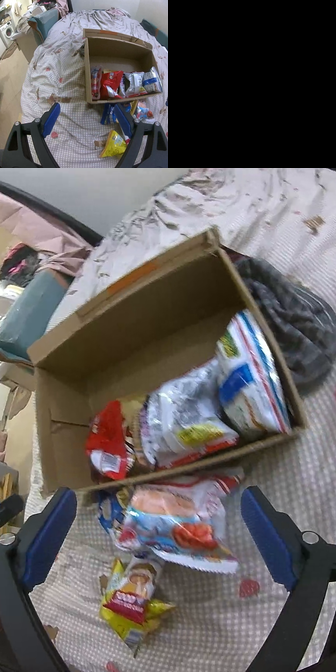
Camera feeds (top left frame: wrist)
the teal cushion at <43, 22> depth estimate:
30.2 centimetres
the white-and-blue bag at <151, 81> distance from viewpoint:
21.5 centimetres
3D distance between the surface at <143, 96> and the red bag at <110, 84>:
11.7 centimetres
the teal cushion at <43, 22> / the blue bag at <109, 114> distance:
53.6 centimetres
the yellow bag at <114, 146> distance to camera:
15.2 centimetres
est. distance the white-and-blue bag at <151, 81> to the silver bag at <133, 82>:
8.3 centimetres
